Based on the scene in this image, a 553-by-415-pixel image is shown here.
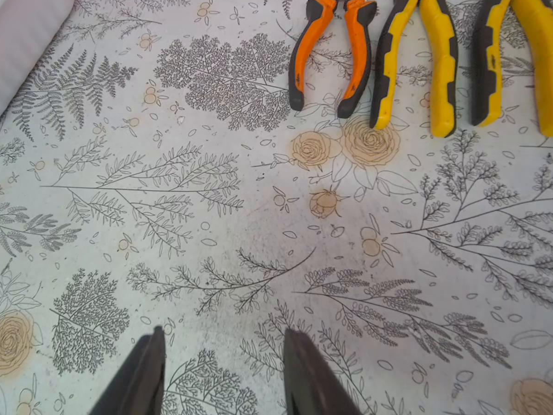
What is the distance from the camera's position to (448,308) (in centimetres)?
20.7

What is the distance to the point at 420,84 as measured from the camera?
24.9cm

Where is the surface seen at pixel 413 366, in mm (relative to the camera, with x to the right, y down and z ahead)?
(73, 81, 198)

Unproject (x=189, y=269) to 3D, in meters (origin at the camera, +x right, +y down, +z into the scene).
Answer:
(-0.061, 0.039, 0.211)

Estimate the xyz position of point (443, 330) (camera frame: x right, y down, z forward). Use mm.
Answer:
(92, 64, 204)

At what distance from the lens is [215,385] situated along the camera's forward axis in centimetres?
19.3

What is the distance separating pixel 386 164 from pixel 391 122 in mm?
32

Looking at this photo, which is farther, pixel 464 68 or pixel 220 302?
pixel 464 68

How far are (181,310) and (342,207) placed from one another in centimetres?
12.5

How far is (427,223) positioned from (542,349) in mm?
78

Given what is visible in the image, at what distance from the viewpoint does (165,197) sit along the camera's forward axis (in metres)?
0.224

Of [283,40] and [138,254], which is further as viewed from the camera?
[283,40]

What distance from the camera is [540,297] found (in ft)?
0.687

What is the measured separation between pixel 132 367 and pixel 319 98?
0.217m

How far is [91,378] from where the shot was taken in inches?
7.56

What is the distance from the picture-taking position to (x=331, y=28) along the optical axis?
0.264m

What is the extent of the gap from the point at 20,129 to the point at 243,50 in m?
0.212

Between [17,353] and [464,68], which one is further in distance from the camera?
[464,68]

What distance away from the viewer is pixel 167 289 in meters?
0.207

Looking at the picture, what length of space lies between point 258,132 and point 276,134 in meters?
0.014

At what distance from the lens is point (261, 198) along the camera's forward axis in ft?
0.737
